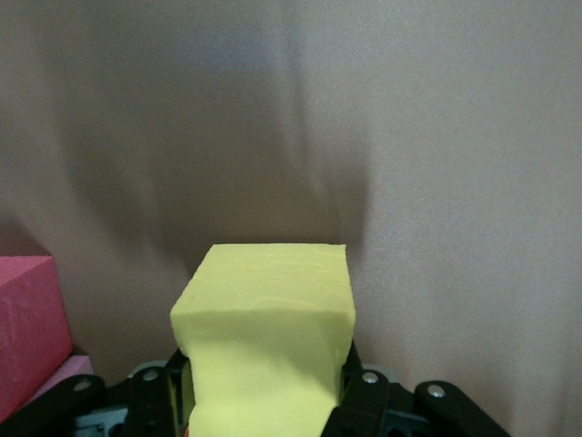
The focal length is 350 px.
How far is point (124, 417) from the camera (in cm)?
10.3
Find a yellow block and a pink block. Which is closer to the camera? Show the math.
Yellow block: at (264, 316), depth: about 11.6 cm
Pink block: at (35, 337), depth: about 17.4 cm
Depths: 11.6 < 17.4
Closer to the camera: yellow block
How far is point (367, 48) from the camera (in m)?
0.15
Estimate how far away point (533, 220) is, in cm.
16.9
